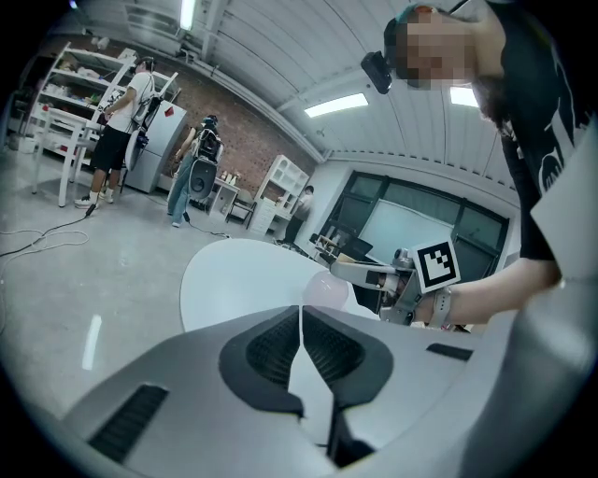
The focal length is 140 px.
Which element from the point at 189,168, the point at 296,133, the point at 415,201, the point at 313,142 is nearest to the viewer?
the point at 189,168

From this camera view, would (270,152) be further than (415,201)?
Yes

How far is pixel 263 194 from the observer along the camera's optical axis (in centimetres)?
343.2

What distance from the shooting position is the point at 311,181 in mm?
3955

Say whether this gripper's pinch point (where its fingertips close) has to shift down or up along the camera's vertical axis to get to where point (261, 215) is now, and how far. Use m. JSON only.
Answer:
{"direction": "up", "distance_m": 0.584}

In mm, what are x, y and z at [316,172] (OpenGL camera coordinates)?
(475, 1990, -3922)

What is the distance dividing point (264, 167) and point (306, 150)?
132.1cm

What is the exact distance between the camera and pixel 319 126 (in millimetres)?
2732

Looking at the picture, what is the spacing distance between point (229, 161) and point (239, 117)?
3.354 ft

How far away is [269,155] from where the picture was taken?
3.106 metres

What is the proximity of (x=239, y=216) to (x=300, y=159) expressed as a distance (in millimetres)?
2263

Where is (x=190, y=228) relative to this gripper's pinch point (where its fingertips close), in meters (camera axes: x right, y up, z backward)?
(-1.481, 0.203, -1.500)

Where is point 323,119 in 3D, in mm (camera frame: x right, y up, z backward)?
(499, 2540, -2446)

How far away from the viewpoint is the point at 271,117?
2.560 m

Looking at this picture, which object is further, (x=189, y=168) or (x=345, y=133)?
(x=345, y=133)

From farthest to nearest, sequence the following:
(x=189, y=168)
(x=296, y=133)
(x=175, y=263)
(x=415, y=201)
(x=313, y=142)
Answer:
(x=313, y=142) → (x=296, y=133) → (x=415, y=201) → (x=189, y=168) → (x=175, y=263)

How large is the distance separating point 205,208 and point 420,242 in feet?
14.076

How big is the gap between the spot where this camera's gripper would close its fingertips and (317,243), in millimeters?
2888

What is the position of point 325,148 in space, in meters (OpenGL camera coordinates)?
(0.727, 2.597, -3.602)

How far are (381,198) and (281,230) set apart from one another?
264.0 centimetres

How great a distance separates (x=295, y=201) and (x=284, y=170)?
0.914 meters

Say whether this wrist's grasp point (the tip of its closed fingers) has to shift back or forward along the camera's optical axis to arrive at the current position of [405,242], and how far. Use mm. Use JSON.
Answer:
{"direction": "forward", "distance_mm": 2235}

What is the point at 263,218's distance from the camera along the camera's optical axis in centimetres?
305.8

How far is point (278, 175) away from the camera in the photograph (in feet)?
10.626

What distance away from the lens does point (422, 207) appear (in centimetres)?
223.8

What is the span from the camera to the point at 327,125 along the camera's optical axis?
2572 mm

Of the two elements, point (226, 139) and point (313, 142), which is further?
point (313, 142)
